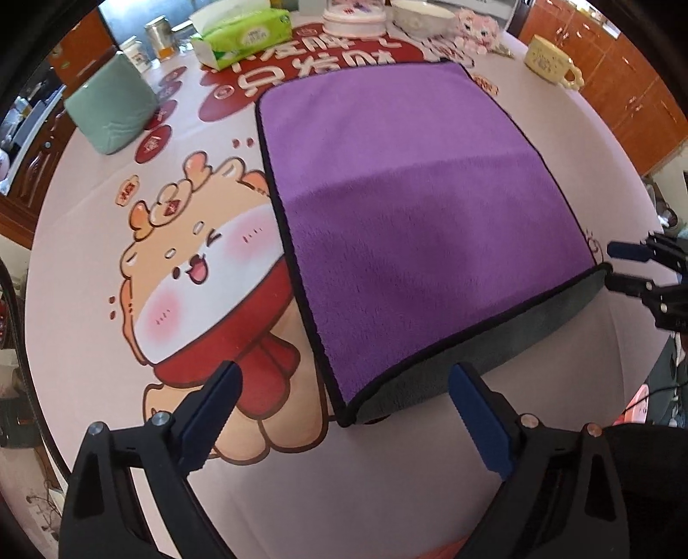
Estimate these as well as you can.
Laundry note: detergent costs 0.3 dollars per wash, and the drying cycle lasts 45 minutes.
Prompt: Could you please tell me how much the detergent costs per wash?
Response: 0.3 dollars per wash

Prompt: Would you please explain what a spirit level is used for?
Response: A spirit level is used to check whether a surface is perfectly horizontal or vertical.

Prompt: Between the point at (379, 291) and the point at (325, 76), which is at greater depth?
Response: the point at (325, 76)

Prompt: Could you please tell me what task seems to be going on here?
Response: Folding or spreading a cloth

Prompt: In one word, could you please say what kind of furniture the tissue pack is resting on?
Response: Table

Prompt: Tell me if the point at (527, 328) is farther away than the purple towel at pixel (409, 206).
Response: no

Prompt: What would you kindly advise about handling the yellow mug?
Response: Hold it securely by its handle and keep it upright in case there is liquid inside.

